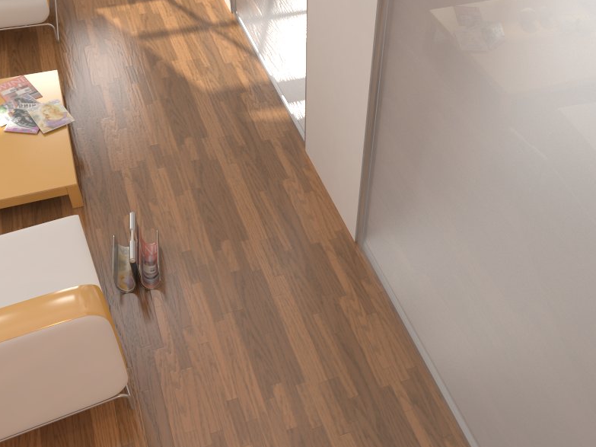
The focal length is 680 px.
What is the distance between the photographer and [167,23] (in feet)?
14.9

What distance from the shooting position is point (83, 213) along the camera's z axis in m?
3.31

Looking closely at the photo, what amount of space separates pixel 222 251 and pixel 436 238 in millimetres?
1158

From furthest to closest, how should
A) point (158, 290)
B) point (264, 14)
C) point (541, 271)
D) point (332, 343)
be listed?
point (264, 14) > point (158, 290) > point (332, 343) > point (541, 271)

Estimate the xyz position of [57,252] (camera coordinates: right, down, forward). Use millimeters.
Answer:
(-928, 111, 2669)

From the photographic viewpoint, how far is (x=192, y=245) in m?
3.17

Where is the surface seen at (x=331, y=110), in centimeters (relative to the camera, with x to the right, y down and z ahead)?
(15, -51, 306)

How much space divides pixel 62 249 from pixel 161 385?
66 centimetres

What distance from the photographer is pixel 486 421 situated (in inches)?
90.9

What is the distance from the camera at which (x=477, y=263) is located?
209 centimetres

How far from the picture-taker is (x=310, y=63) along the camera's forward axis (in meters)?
3.20

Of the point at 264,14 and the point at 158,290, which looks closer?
the point at 158,290

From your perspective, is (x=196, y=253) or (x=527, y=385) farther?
(x=196, y=253)

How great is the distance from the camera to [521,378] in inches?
78.5

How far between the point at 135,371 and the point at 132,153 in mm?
1339

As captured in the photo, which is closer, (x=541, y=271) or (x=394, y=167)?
(x=541, y=271)

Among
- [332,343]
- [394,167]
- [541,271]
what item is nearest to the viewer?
[541,271]

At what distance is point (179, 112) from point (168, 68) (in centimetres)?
46

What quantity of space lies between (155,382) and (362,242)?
1.10 metres

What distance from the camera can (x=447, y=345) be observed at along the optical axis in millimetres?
2466

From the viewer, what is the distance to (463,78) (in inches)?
74.7

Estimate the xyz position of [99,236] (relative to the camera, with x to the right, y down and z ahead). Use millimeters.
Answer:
(-925, 59, 3209)

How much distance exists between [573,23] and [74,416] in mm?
2169
